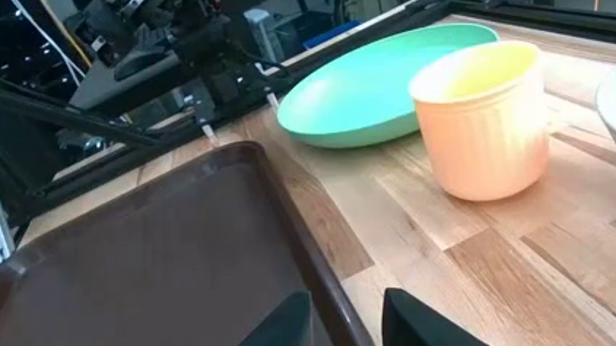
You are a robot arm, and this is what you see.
Is the cup located at 476,136 too far for the gripper's fingertips, given they can travel 0.4 m at most?
No

For the cup located at 476,136 to end up at the tray located at 94,323, does it shift right or left?
Left

Quick one: down or up in the image to get the gripper lined up with the tray located at 94,323?
Down

If the gripper travels 0.1 m the way it's pointing, do its fingertips stop short of the point level with the tray located at 94,323?
Yes

